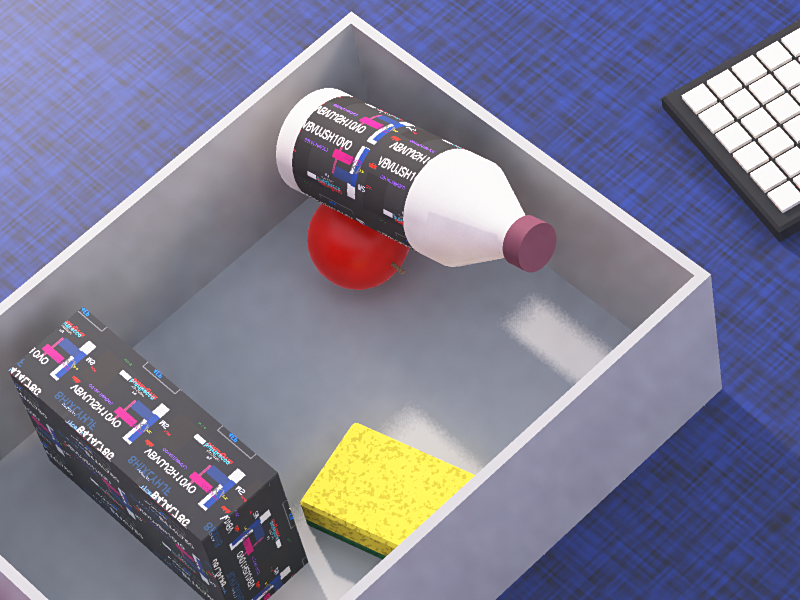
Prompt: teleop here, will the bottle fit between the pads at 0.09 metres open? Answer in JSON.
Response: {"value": true}

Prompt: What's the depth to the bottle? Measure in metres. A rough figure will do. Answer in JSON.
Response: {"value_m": 1.8}

